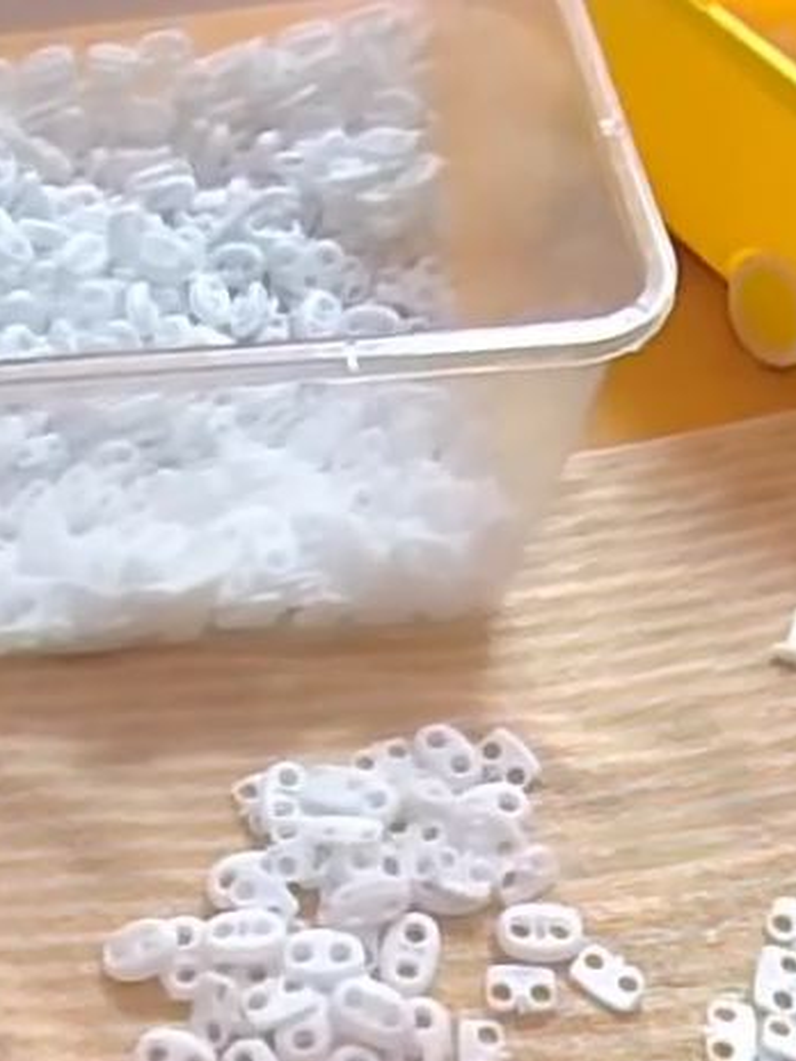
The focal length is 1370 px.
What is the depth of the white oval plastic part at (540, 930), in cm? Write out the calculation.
Edge pixels: (494, 933), (584, 933)
True size ~ 2.4 cm
Size in pixels = 584 - 494 = 90 px
Depth = focal length * true size / size in pixels = 1370 * 2.4 / 90 = 36.5 cm
